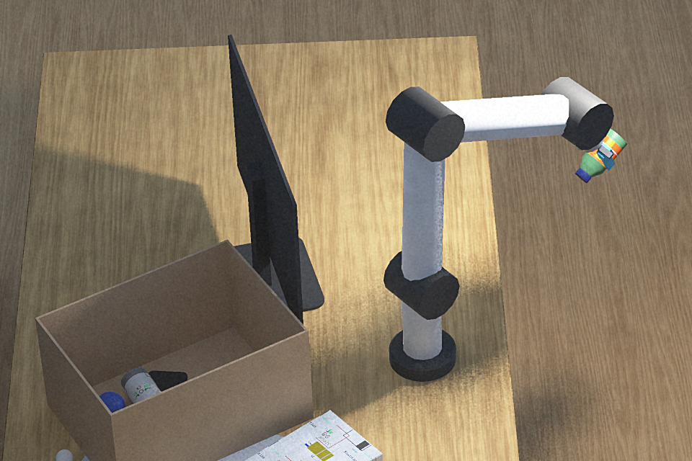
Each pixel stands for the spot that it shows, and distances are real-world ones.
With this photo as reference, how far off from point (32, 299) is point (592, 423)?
52.24 inches

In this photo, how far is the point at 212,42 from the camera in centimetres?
700.5

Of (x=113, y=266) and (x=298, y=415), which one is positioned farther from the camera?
(x=113, y=266)

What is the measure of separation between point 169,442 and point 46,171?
0.949 metres

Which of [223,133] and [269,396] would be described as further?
[223,133]

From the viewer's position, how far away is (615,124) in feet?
21.970

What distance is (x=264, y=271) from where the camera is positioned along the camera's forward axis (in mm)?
5271

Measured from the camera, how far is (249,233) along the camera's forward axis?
5434 mm

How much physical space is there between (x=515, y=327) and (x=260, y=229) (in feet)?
3.668

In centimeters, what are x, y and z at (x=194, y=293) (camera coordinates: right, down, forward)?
(-28.4, 11.9, 511.4)

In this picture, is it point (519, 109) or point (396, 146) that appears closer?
point (519, 109)

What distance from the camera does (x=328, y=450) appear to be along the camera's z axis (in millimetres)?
4925

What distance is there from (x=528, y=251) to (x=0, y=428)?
4.278 feet

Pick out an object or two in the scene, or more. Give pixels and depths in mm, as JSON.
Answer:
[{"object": "monitor", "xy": [269, 203], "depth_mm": 5129}]

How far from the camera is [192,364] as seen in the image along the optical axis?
16.884ft

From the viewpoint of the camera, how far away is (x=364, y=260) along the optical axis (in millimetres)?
5361

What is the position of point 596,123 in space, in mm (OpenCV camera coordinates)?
(451, -193, 4894)

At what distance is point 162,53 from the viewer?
5.898 meters
